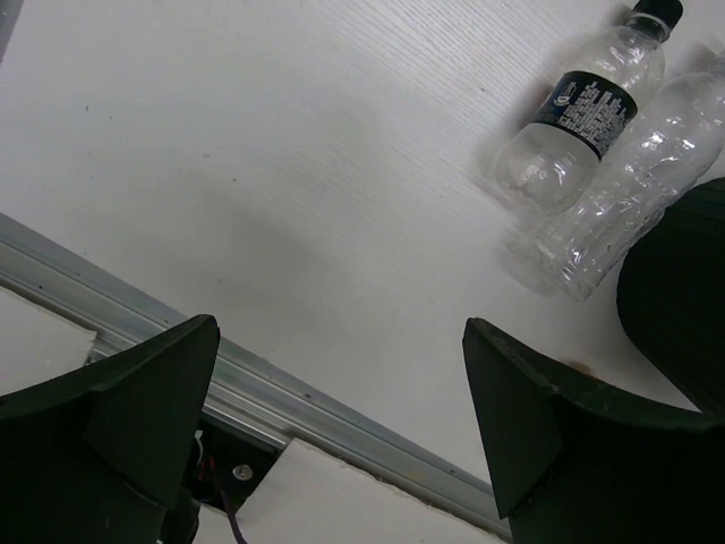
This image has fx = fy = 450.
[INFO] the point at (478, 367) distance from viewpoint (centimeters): 13.2
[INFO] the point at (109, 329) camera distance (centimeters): 40.4
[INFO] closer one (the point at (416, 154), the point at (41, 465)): point at (41, 465)
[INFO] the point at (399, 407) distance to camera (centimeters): 43.2
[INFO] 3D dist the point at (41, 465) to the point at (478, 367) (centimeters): 10.7
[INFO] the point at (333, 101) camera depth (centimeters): 33.5
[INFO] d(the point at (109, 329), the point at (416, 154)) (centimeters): 31.3
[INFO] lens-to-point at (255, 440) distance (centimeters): 44.5
